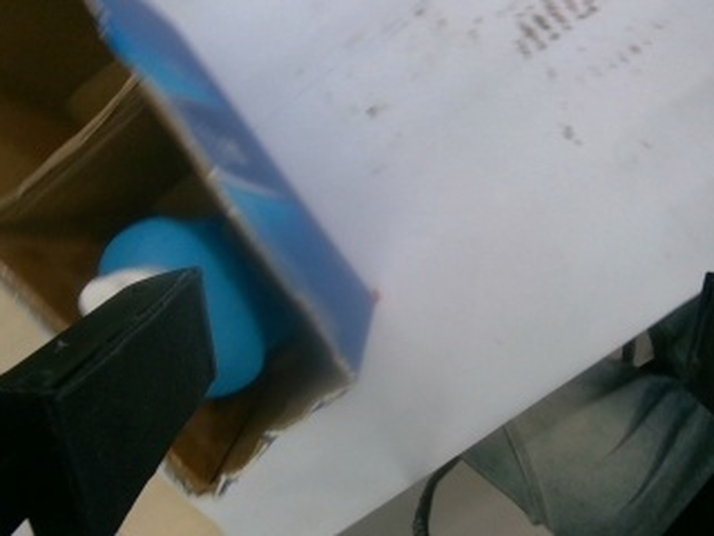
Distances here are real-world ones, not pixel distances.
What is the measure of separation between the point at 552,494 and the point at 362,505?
0.218 meters

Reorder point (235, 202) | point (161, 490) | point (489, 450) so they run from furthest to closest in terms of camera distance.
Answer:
point (489, 450) → point (161, 490) → point (235, 202)

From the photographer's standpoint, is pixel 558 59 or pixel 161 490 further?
pixel 161 490

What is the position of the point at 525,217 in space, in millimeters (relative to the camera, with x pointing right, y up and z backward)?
(126, 37, -351)

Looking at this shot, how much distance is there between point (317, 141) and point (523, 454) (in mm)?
365

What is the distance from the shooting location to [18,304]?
405mm

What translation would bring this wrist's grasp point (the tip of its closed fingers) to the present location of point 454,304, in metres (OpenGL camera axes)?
(0.054, -0.022, -0.253)

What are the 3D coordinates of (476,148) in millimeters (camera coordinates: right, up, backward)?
(87, 87, -346)

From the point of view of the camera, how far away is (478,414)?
375mm

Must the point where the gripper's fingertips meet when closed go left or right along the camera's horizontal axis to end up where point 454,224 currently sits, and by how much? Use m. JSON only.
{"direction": "right", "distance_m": 0.052}

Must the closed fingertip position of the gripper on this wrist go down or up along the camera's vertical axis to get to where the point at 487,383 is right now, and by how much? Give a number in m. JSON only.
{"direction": "down", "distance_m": 0.084}

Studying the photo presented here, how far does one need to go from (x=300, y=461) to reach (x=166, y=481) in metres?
0.124

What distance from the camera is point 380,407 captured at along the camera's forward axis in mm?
379

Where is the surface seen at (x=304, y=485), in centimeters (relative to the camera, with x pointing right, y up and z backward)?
(-4.1, -17.5, -39.1)

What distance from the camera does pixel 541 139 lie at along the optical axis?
34.2cm

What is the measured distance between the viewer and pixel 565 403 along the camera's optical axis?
1.603 feet

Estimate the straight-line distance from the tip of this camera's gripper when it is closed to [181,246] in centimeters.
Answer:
13.4

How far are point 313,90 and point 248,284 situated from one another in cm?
18.4

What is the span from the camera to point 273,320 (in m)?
0.235

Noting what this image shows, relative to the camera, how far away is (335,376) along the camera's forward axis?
0.220 m

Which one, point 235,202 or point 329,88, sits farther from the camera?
point 329,88

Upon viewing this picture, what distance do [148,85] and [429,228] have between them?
0.706 feet

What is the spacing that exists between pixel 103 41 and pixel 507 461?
1.635 ft

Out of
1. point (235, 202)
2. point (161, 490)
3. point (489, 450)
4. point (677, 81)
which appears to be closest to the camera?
point (235, 202)

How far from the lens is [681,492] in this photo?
46.3cm

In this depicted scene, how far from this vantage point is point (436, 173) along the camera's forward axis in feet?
1.150

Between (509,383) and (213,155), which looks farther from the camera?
(509,383)
